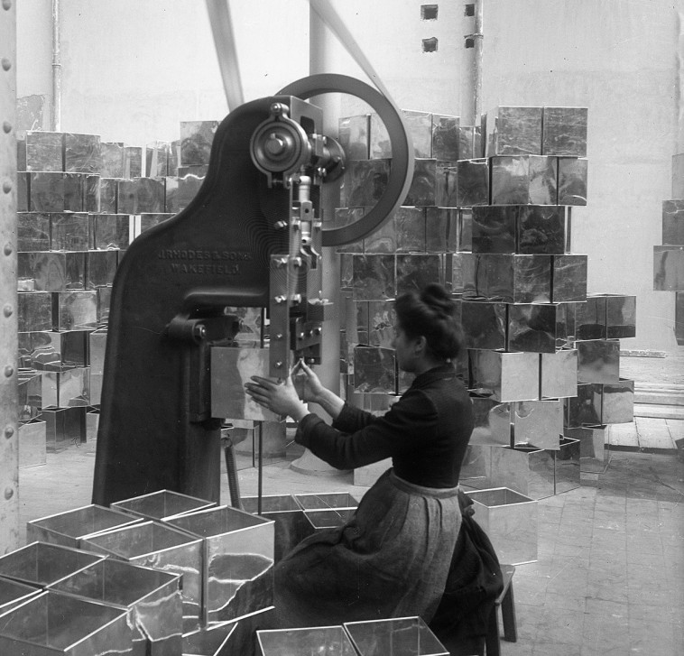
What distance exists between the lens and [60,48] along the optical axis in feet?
23.9

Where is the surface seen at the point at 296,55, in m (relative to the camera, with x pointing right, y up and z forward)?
(-0.35, 2.11, 6.99)

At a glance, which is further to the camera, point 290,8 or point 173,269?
point 290,8

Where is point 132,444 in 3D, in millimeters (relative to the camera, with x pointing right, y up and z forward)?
(-579, -322, 2498)

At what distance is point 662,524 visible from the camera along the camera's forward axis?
4.20 m

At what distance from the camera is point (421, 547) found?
97.8 inches

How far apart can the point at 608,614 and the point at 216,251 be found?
6.20 feet

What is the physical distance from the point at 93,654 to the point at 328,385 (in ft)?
12.7

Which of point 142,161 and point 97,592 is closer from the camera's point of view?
point 97,592

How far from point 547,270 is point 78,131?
4.47 m

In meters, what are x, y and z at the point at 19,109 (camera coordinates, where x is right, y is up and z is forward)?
(-2.44, 1.65, 6.83)

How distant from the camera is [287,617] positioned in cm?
245

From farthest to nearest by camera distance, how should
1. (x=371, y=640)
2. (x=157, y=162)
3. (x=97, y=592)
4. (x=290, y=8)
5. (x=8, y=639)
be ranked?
1. (x=290, y=8)
2. (x=157, y=162)
3. (x=371, y=640)
4. (x=97, y=592)
5. (x=8, y=639)

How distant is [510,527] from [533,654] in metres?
0.68

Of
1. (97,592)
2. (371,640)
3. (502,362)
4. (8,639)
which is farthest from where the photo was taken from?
(502,362)

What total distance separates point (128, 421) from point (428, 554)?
0.90 metres

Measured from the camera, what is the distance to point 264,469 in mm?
5156

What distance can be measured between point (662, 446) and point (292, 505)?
11.4 feet

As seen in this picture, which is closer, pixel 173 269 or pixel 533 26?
pixel 173 269

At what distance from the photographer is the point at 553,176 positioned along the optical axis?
4.57 m

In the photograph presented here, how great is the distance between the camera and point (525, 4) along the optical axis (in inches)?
262

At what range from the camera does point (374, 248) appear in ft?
15.6

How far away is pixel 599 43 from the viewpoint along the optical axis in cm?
665
